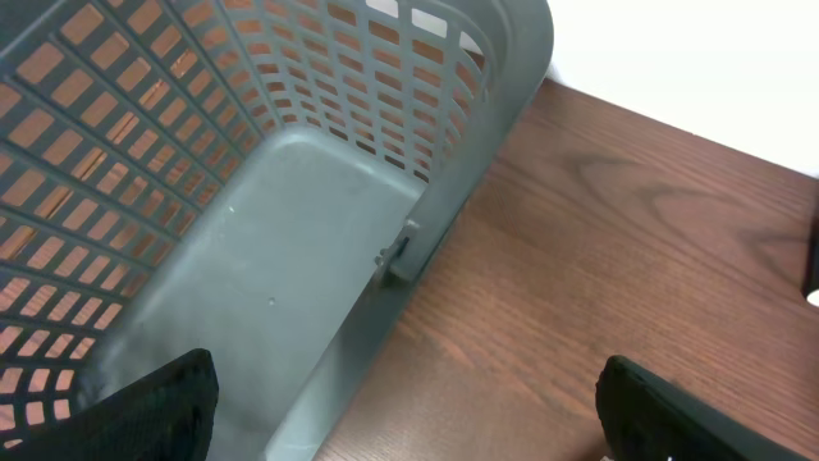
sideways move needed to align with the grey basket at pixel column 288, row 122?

left by 138mm

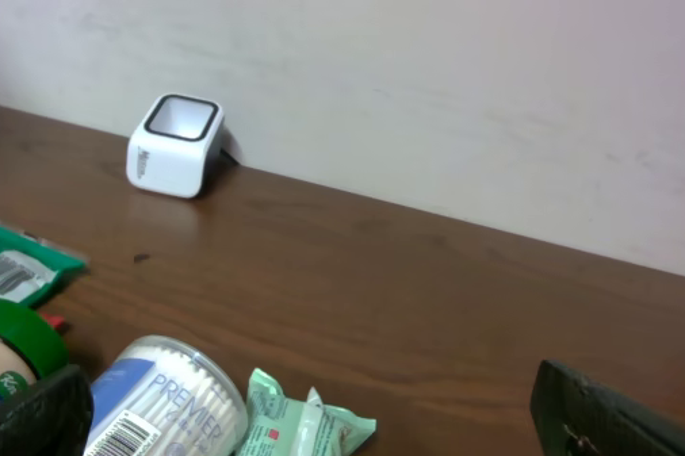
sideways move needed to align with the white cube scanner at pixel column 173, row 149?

left by 147mm

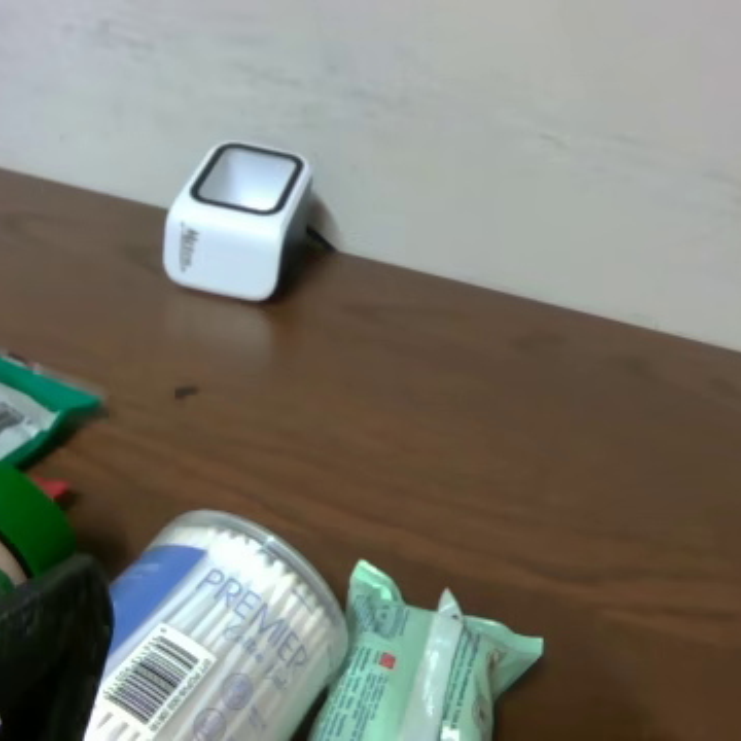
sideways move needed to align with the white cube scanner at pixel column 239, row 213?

left by 146mm

